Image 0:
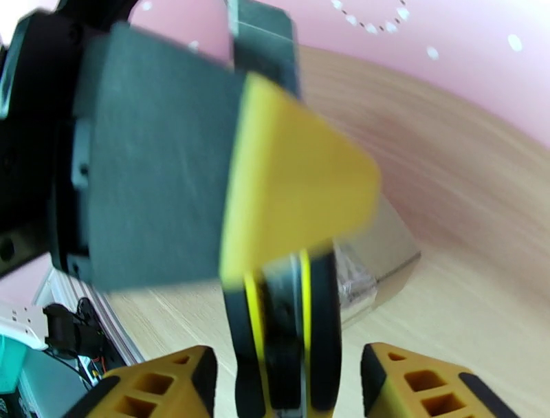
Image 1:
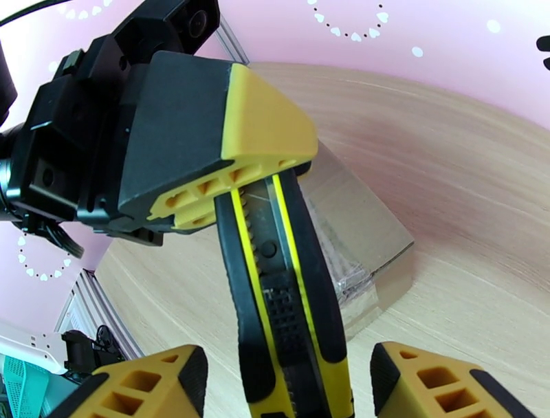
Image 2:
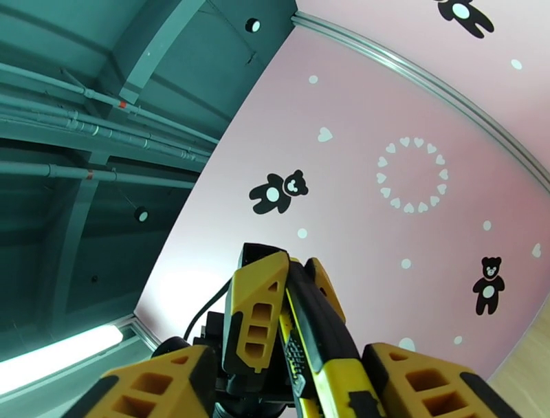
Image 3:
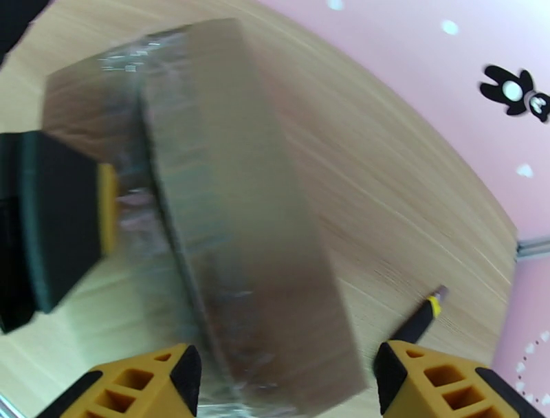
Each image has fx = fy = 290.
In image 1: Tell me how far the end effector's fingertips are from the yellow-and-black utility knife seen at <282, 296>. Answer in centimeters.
2.3 centimetres.
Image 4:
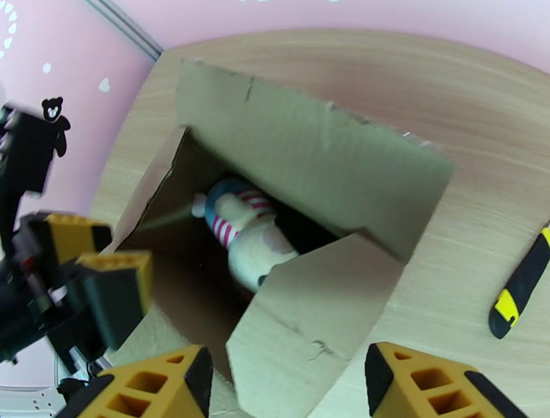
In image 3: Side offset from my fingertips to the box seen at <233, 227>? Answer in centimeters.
2.4 centimetres left.
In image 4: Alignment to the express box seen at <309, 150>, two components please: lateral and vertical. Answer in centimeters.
1.3 centimetres right and 4.1 centimetres up.
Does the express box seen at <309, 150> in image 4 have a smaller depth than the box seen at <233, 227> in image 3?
No.
